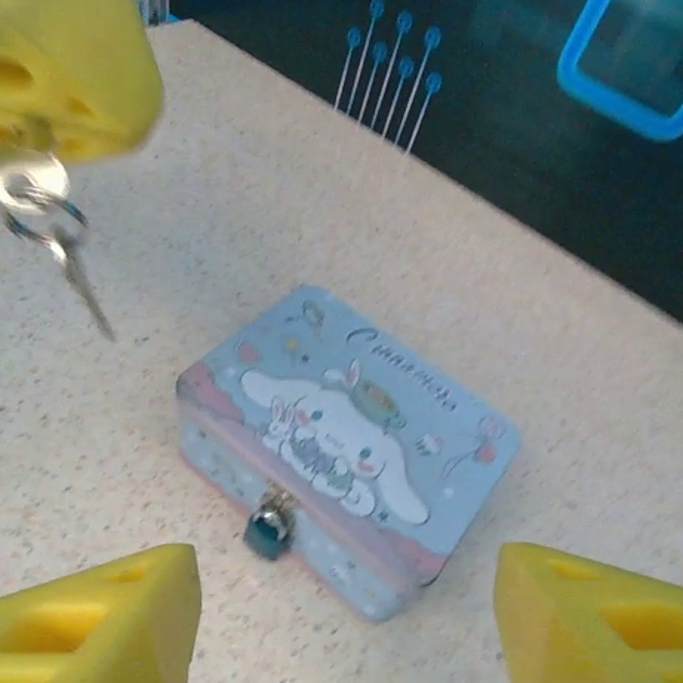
Q1. Tell me the coordinates of the small silvery key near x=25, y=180 in the camera's frame of reference, where the axes are x forward, y left, z up, in m.
A1. (0.107, 0.058, 0.033)

